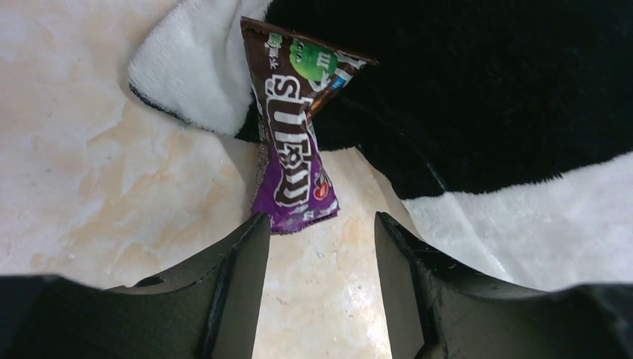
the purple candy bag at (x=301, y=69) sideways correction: Left: 9mm
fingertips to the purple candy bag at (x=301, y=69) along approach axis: 46mm
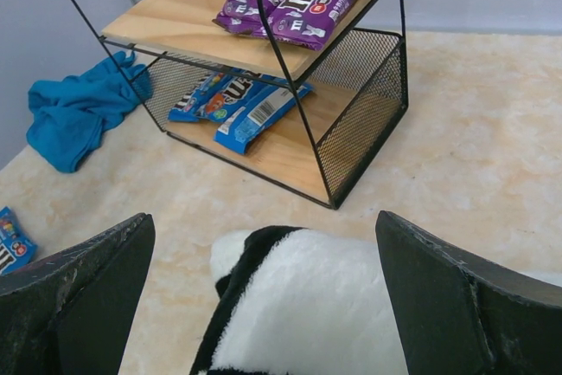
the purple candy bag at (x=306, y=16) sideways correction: Right: 27mm
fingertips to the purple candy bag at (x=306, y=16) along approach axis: 180mm
